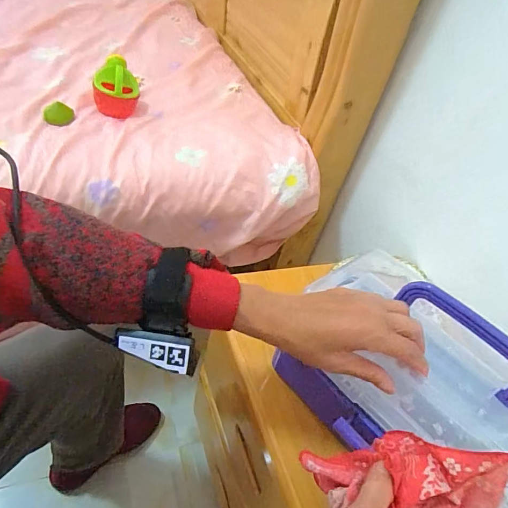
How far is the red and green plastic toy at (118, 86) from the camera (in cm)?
72.9
